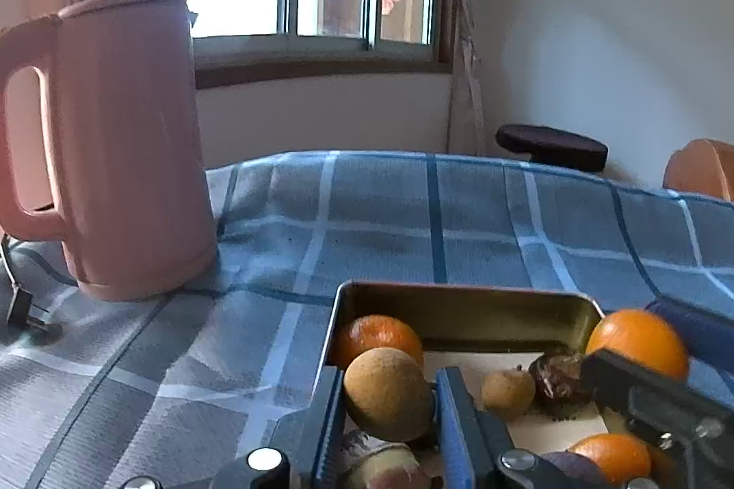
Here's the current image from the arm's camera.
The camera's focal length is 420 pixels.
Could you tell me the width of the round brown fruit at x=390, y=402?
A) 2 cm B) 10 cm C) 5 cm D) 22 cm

A) 2 cm

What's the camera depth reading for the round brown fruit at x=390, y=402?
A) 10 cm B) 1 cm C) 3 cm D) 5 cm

A) 10 cm

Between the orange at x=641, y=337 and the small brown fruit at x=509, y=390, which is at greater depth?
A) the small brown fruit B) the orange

A) the small brown fruit

